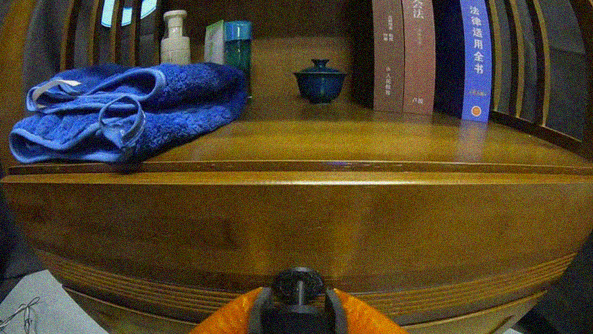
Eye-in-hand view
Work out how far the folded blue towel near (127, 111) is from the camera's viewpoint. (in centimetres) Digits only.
13.2
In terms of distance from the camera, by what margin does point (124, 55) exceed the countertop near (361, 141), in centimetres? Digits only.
16.0
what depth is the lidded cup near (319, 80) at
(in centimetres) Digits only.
33.2
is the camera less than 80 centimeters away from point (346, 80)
yes
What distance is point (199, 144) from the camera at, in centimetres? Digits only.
15.9
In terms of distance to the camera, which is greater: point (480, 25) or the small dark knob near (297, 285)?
point (480, 25)
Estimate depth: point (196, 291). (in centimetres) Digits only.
13.4
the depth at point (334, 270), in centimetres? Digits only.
12.4
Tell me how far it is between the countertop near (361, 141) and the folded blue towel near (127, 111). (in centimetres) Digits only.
14.1
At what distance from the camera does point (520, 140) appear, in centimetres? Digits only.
17.8
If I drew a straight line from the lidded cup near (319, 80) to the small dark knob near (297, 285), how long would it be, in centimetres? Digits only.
29.1
